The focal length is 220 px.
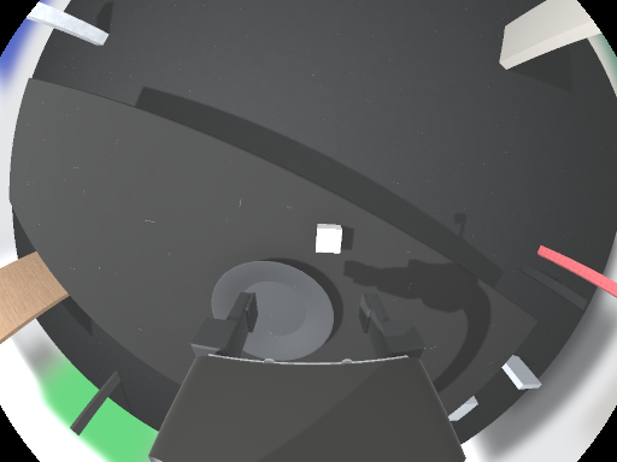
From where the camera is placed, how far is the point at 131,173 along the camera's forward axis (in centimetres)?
25.6

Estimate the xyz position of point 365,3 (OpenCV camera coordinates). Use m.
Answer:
(0.315, -1.258, 0.715)

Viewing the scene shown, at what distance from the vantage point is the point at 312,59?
0.83m

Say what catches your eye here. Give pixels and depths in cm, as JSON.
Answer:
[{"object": "plate", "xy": [281, 308], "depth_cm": 29.4}, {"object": "cube", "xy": [328, 238], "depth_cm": 24.3}]

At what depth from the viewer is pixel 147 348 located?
13.71 inches

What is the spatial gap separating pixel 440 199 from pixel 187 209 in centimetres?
110.9

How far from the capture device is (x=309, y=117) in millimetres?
914

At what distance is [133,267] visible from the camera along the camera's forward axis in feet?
0.97

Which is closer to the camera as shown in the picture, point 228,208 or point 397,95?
point 228,208

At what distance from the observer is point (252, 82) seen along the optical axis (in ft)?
2.86

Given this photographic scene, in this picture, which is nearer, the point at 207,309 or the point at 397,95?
the point at 207,309

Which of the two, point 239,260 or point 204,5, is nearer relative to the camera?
point 239,260

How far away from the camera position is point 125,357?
144.5 cm

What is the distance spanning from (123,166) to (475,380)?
0.87 m

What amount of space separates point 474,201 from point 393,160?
21.41 inches

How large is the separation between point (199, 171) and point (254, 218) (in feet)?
0.32

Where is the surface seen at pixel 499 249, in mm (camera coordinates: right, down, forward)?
(1220, 119, 1034)

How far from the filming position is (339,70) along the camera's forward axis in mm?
847
